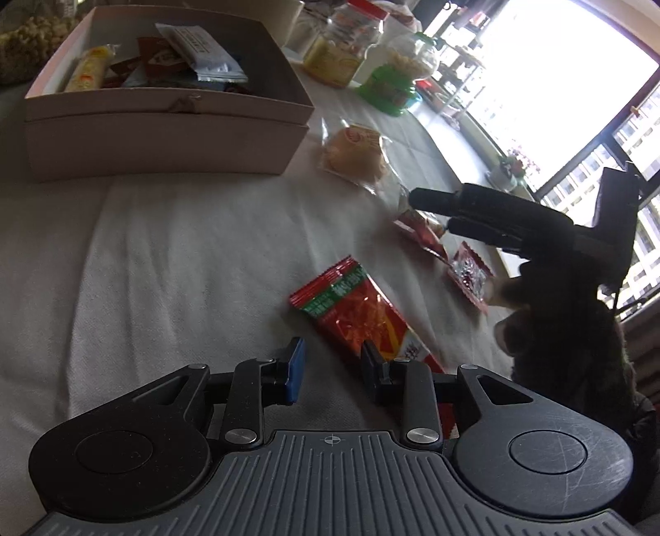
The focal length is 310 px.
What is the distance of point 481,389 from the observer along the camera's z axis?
0.253 ft

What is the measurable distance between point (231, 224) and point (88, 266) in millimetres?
94

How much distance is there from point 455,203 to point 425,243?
7.4 cm

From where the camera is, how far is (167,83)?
0.179 metres

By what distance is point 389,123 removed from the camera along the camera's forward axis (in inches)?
16.25

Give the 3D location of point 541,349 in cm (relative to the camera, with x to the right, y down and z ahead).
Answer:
(14.7, 5.3, 17.5)

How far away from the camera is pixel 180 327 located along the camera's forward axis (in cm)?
14.1

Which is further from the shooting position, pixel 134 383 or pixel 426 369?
pixel 134 383

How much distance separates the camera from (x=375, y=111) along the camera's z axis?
41.7cm

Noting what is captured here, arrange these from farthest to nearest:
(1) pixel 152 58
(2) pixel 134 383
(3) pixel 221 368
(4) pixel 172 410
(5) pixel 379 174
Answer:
(5) pixel 379 174 → (1) pixel 152 58 → (3) pixel 221 368 → (2) pixel 134 383 → (4) pixel 172 410

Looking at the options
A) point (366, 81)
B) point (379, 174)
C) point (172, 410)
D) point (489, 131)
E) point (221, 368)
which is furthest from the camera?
point (489, 131)

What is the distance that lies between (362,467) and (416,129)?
0.511m

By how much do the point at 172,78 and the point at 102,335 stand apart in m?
0.192

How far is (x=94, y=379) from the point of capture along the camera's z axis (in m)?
0.104

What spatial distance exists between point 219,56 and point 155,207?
0.133 meters

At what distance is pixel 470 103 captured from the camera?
106.13 inches

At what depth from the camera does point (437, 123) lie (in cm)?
255.3

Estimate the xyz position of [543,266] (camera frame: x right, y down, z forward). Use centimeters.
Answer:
(14.2, -0.5, 17.2)

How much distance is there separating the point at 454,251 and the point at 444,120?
306.2 centimetres

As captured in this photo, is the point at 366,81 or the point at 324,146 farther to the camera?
the point at 366,81

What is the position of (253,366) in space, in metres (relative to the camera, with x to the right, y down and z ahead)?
(-0.026, 0.031, 0.096)

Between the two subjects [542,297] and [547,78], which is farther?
[547,78]

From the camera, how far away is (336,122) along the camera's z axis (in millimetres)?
333
